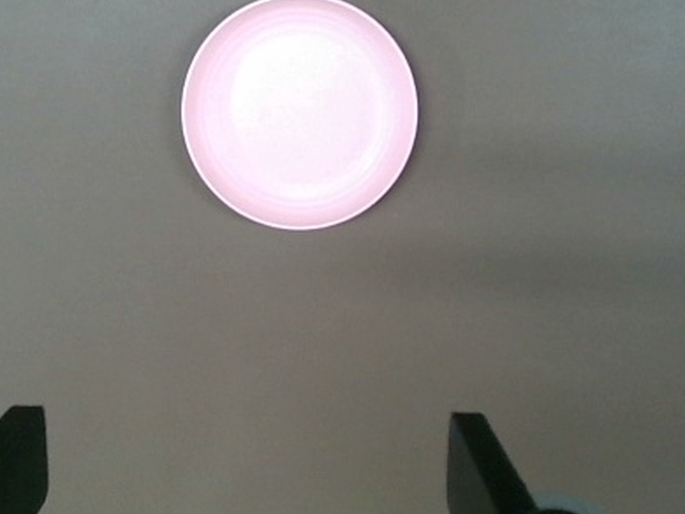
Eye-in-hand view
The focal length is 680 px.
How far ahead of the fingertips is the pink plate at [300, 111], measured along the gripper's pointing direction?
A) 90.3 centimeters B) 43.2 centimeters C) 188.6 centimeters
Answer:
B
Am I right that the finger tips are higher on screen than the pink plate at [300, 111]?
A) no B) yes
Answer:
A
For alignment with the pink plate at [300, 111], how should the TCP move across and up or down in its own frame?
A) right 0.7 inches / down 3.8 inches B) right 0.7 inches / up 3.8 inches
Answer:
B
